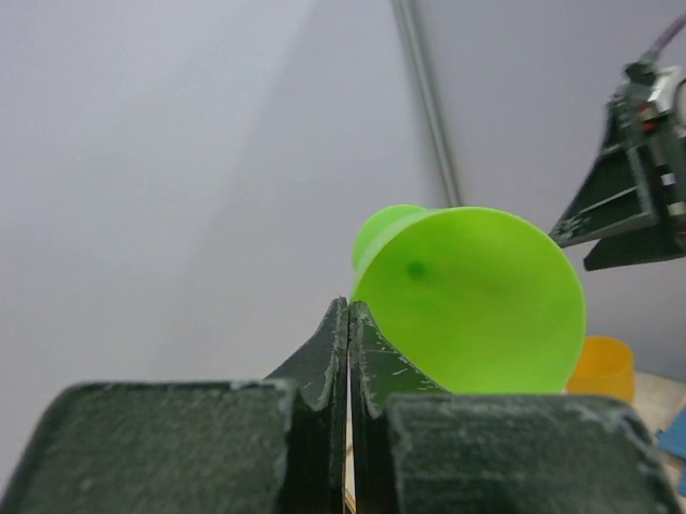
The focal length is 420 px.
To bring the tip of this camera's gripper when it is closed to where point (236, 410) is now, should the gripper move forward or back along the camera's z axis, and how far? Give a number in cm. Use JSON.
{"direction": "back", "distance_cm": 11.6}

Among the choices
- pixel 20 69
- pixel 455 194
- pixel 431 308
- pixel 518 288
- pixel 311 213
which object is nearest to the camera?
pixel 518 288

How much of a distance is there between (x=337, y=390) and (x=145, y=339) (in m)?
0.633

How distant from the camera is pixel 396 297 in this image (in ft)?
0.626

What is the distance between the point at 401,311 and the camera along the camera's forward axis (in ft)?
0.621

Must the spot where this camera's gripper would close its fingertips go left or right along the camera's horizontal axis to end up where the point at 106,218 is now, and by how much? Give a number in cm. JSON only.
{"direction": "left", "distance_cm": 33.9}

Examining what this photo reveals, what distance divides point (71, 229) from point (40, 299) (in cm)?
9.9

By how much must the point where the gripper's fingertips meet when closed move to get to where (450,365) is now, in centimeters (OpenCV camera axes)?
(4.3, 2.7, 2.9)

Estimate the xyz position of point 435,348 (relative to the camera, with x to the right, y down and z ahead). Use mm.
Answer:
(38, 40, 183)

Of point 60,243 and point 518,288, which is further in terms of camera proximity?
point 60,243

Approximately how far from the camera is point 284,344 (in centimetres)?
75.1

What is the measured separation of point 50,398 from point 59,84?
16.50 inches

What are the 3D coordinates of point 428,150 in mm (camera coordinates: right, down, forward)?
(171, -231, 902)

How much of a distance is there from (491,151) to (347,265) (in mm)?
361

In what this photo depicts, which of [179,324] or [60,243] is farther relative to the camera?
[179,324]

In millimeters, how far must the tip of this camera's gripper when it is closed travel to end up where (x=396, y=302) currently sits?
46

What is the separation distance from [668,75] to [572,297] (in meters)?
0.303

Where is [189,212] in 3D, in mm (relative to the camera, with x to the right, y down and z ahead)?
(-245, -69, 641)

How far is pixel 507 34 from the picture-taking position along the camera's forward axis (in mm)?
706

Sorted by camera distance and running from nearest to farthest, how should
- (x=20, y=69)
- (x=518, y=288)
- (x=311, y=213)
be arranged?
(x=518, y=288) < (x=20, y=69) < (x=311, y=213)

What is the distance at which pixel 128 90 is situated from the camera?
1.901 feet

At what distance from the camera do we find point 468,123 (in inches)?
33.08

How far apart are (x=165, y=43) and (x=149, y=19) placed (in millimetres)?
34

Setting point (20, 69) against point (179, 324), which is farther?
point (179, 324)

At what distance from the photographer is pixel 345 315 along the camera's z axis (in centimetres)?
12.8

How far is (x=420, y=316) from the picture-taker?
189mm

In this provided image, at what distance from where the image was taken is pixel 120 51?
0.570 meters
